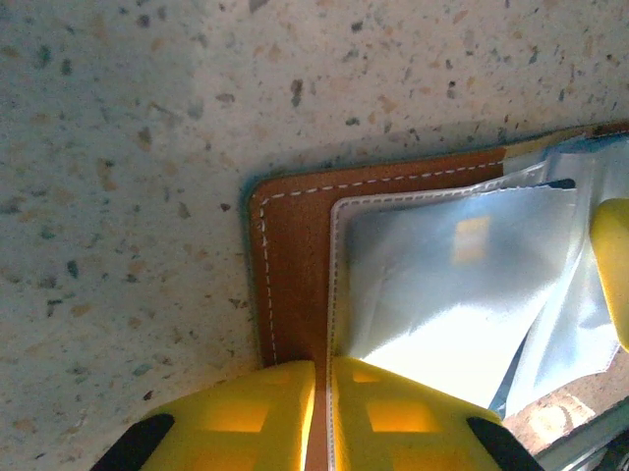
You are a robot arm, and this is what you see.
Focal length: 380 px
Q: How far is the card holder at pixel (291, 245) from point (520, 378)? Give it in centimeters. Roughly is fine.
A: 11
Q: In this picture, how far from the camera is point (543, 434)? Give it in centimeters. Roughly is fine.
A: 21
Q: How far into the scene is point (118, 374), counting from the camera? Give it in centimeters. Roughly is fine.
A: 7
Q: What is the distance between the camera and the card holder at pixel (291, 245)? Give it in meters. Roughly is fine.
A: 0.08
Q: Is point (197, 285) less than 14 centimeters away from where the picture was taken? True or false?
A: true
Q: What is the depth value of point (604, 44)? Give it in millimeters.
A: 95
